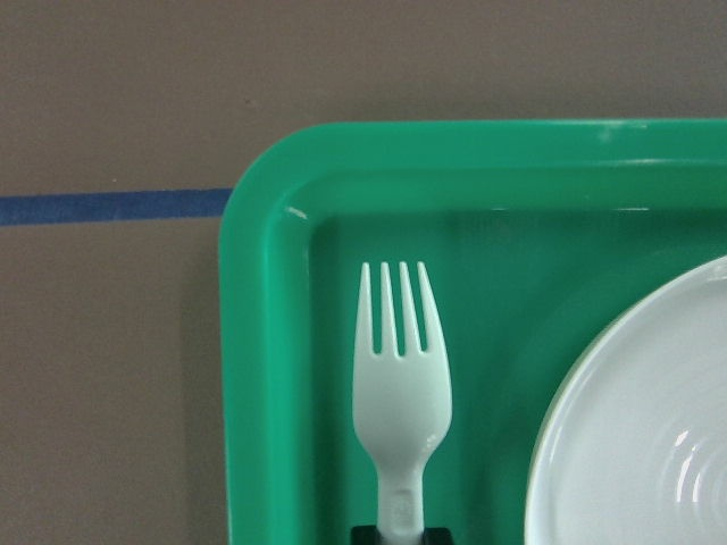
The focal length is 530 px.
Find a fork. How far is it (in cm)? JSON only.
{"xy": [402, 391], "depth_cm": 13.9}
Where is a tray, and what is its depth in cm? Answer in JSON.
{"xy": [543, 226], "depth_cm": 18.6}
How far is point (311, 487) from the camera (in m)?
0.179
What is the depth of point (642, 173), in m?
0.160
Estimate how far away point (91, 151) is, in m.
0.181
